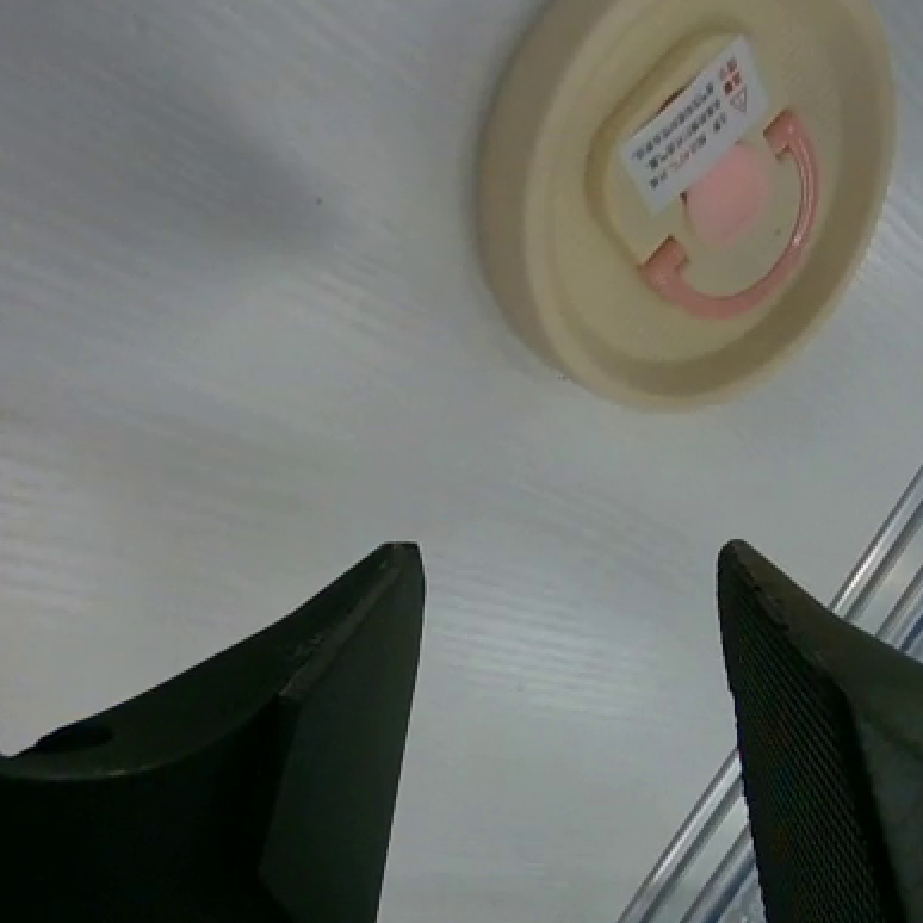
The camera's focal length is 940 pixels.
[request] Is the cream round lid at [690, 151] on the gripper's right or left side?
[a] right
[b] left
[reply] a
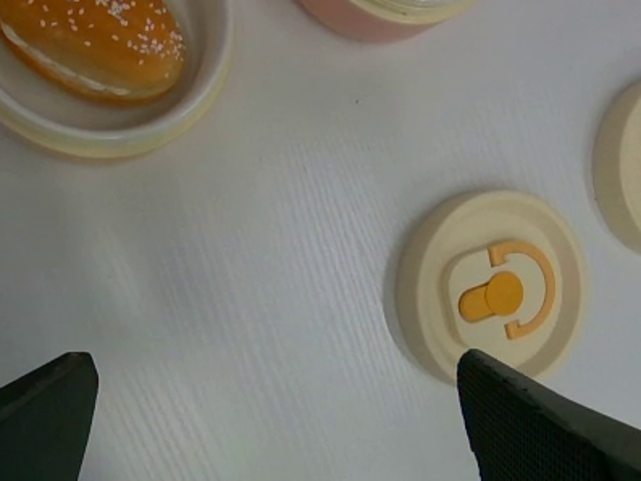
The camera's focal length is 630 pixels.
[request] Is the sesame bun at [73, 12] on the gripper's right or left side?
[a] left
[b] right
[reply] a
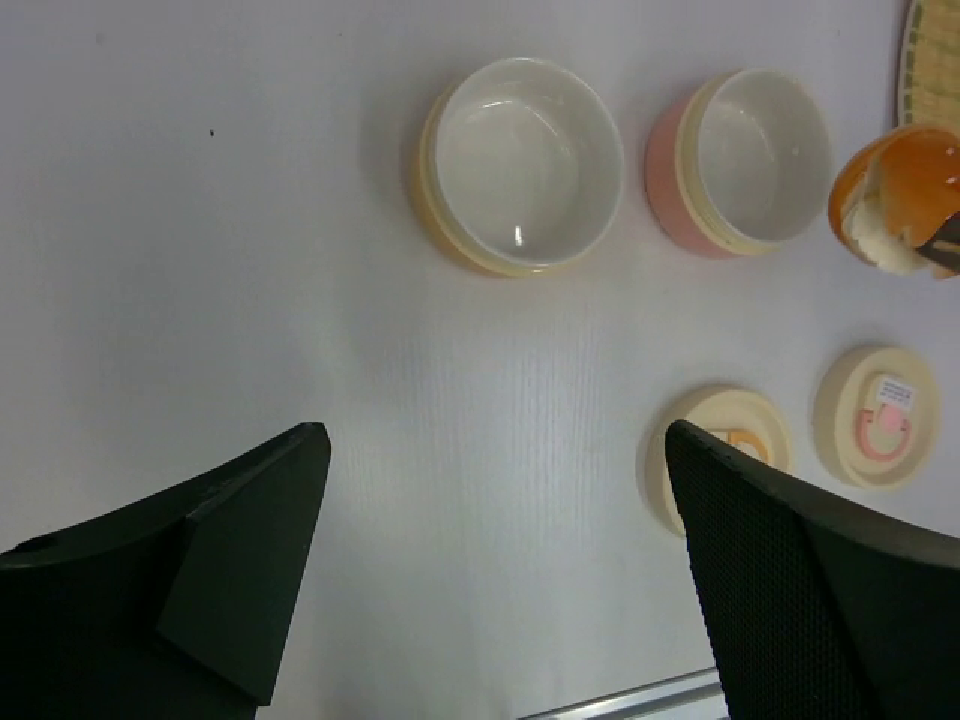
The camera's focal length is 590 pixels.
[request] Is the pink bowl at [665, 195] on the gripper's right or left side?
[a] right
[b] left
[reply] a
